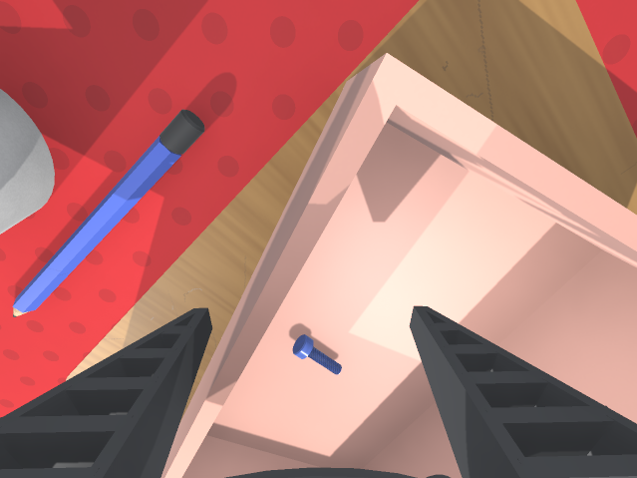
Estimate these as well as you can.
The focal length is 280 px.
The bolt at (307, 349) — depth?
0.143 m.
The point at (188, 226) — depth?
0.128 m.
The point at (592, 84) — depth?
0.102 m.
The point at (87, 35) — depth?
0.096 m.
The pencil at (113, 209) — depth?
0.115 m.
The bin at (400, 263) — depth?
0.132 m.
